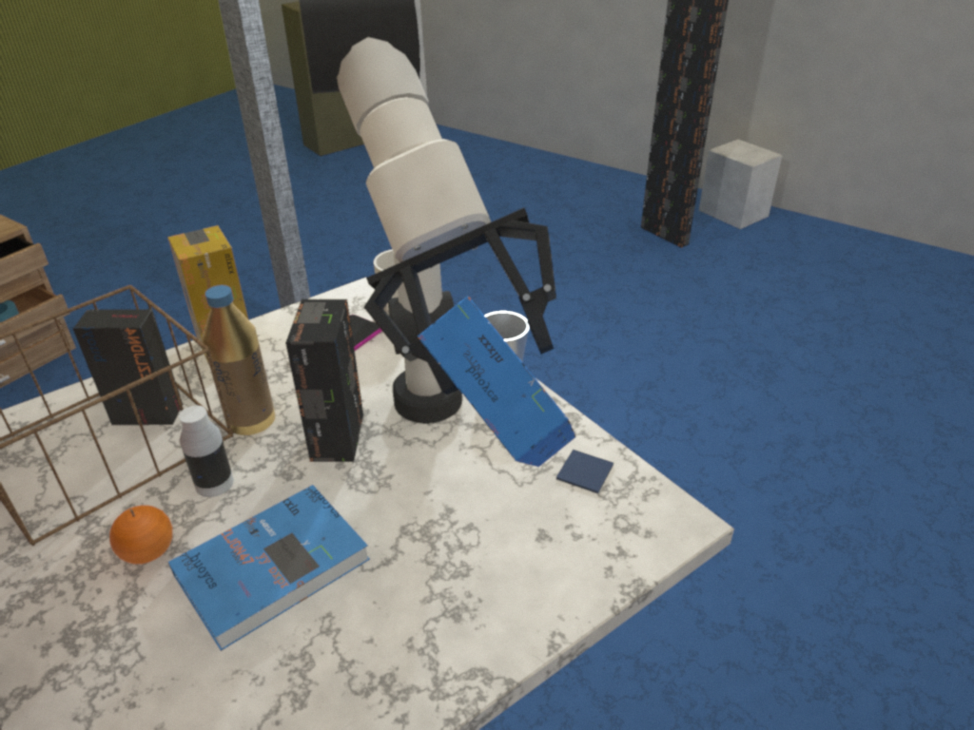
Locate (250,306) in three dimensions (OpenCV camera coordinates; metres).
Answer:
(-0.823, -0.204, 2.713)

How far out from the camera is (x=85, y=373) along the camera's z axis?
2.419 m

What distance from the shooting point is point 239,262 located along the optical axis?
116.50 inches

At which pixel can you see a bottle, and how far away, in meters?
(237, 364), 0.961 meters

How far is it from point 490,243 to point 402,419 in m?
0.565

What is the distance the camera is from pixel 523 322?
1096 mm

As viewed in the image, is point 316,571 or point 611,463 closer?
point 316,571

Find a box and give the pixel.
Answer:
[497, 384]

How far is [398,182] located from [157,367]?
616mm

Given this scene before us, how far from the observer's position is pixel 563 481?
95.3cm

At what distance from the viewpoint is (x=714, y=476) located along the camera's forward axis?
2033 mm

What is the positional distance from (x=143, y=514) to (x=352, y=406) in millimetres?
267

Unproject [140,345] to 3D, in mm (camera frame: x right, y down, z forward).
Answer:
(-430, -24, 966)

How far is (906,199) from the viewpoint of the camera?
297.5cm

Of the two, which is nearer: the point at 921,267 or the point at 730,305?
the point at 730,305

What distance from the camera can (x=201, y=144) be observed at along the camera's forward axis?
3.927 m

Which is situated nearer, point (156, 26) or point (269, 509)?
point (269, 509)

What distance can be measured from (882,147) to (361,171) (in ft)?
7.176

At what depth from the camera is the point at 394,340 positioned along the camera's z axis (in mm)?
519
